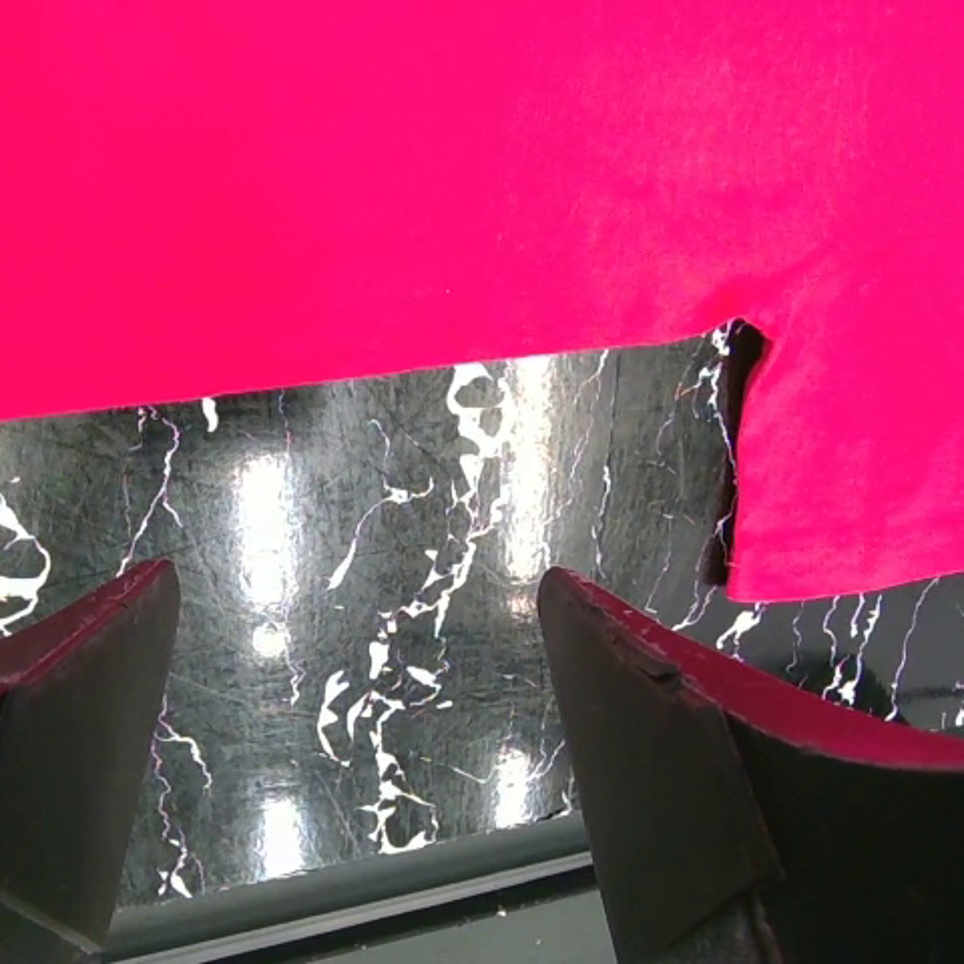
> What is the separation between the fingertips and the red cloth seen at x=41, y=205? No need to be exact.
139 millimeters
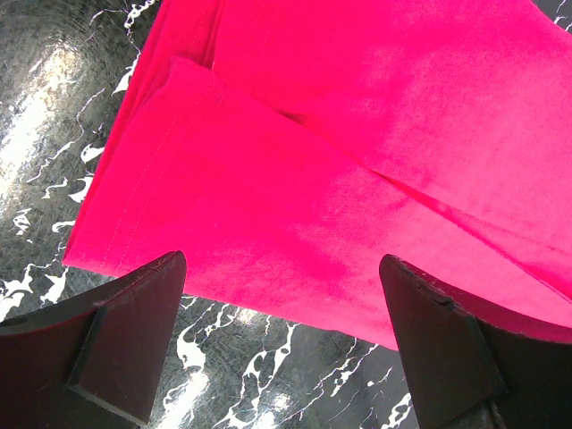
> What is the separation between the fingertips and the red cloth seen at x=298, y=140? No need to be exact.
62 millimeters
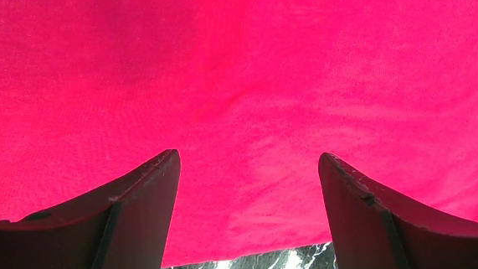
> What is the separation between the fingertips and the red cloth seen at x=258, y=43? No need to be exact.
81 millimeters
